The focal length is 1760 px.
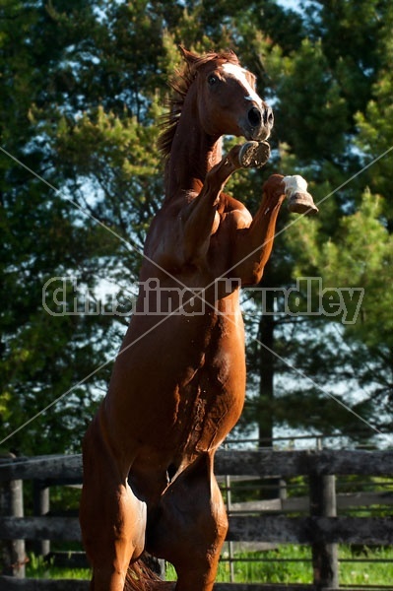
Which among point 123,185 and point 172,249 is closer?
point 172,249

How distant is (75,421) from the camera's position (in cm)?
2461

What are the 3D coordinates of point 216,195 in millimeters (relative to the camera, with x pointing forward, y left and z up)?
(6941, -78, 395)

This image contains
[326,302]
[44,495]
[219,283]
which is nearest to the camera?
[219,283]

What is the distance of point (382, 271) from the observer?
1766cm

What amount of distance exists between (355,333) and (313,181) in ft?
10.2

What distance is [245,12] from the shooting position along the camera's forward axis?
26297mm

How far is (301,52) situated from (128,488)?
1525cm

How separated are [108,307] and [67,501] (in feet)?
8.81

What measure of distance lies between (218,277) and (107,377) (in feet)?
53.7

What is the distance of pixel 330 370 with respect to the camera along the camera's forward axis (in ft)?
72.9

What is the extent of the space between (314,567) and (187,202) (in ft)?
14.5

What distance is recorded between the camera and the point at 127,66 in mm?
27437

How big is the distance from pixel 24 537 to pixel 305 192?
6837mm

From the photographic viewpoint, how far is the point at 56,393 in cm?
2392

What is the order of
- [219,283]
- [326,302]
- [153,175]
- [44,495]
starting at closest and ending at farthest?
[219,283]
[44,495]
[326,302]
[153,175]

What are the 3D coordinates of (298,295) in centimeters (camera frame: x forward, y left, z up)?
(2105, -123, 1)

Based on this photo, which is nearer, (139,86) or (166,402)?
(166,402)

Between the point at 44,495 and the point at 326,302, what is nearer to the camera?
the point at 44,495

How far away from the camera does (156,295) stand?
25.4ft

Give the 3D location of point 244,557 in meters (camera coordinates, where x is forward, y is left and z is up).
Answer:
(16.84, -0.46, -2.51)

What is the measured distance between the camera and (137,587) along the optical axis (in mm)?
8211

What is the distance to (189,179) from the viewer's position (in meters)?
7.88
